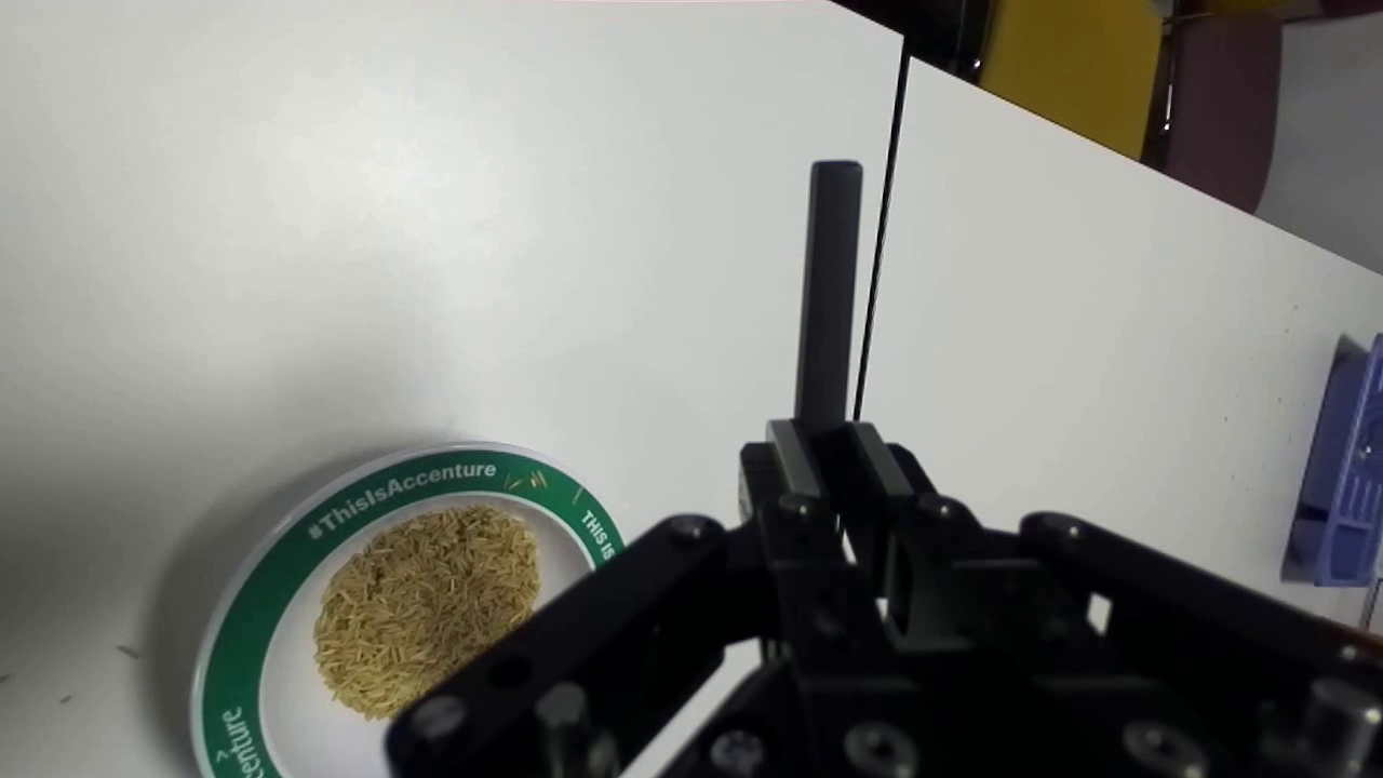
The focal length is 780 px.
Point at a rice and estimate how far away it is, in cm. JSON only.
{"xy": [425, 605], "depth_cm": 32.1}
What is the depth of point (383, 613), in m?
0.310
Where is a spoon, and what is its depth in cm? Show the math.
Location: (829, 293)
Edge pixels: (819, 431), (838, 160)
Span in the image = √((838 - 819)² + (431 - 160)²) = 272 px
Physical span ≈ 5.5 cm
Distance from the camera = focal length × physical span / span in the image = 780 × 5.5 / 272 = 15.8 cm
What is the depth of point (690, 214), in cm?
39.3
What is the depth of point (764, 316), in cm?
43.3
